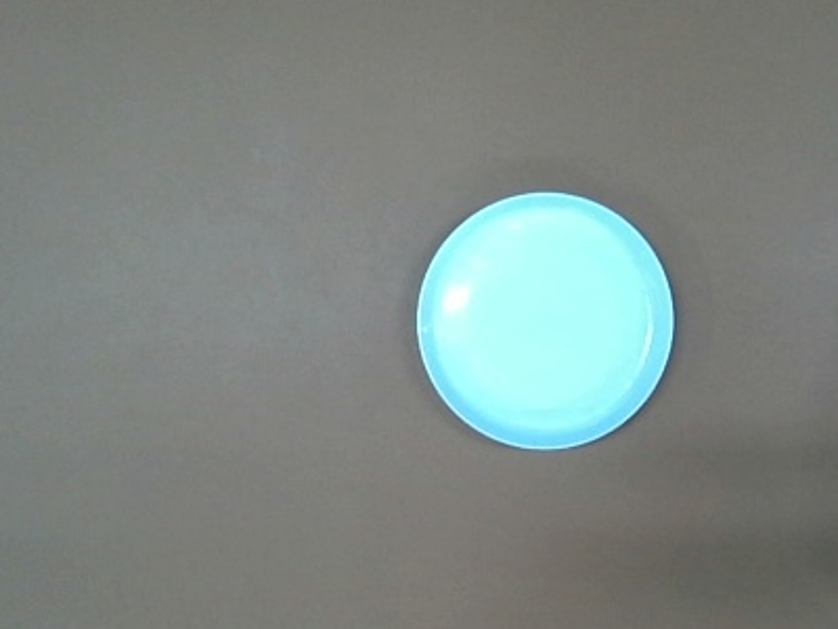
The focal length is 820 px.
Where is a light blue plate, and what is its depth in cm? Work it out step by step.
Location: (547, 315)
Edges: (417, 320), (671, 320)
Size in the image = 671 - 417 = 254 px
True size: about 18.5 cm
Depth = focal length * true size / size in the image = 820 * 18.5 / 254 = 59.7 cm
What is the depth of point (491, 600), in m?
0.621
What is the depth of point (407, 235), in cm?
60.4
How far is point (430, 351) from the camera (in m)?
0.593
